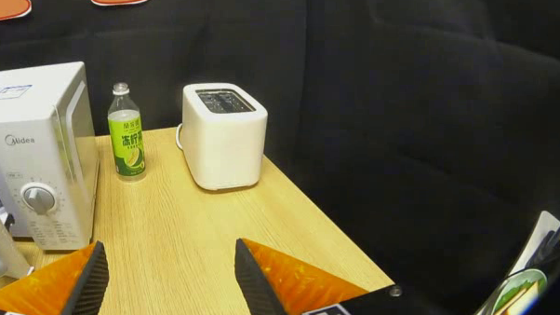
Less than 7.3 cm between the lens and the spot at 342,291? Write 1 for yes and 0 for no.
0
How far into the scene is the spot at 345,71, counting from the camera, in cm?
77.7 cm
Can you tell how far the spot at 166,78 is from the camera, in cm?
68.3 cm
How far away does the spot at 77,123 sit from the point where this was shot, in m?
0.353 m
